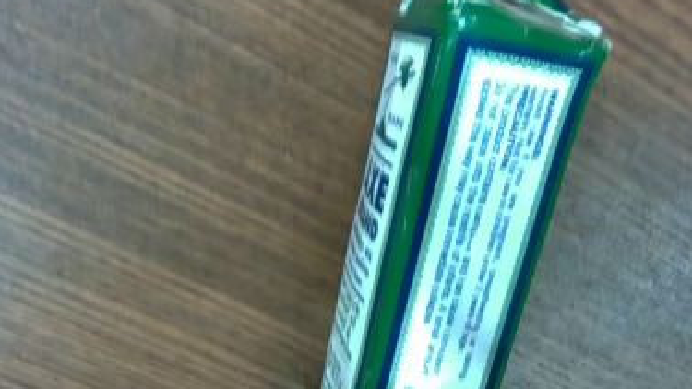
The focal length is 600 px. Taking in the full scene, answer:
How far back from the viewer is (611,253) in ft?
0.431

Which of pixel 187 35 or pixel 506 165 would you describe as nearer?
pixel 506 165

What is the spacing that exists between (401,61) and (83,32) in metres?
0.061

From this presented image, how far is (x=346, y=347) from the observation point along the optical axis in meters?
0.110

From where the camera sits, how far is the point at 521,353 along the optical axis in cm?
13.7

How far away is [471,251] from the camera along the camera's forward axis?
9.2cm

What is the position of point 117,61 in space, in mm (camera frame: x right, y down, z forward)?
(-43, -25, 115)

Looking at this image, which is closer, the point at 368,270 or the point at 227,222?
the point at 368,270

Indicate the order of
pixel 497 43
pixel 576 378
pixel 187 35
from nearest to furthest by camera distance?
1. pixel 497 43
2. pixel 187 35
3. pixel 576 378

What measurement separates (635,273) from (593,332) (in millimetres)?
17

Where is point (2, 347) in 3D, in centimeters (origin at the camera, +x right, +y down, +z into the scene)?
(-7.6, 3.4, 13.1)

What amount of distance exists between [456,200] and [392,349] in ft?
0.089

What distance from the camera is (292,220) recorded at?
4.94 inches

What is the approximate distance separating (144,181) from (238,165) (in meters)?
0.019

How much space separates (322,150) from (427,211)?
0.124 feet

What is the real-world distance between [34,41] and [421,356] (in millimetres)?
91

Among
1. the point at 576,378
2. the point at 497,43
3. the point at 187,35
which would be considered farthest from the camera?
the point at 576,378

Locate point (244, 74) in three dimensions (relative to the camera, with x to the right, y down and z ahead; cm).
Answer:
(-1.9, -2.3, 11.6)

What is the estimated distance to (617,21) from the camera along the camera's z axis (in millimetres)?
117

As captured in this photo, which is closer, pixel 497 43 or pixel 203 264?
pixel 497 43

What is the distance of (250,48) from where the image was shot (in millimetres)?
115

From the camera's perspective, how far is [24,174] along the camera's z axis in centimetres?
12.0

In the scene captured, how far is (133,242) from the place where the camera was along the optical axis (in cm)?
12.5
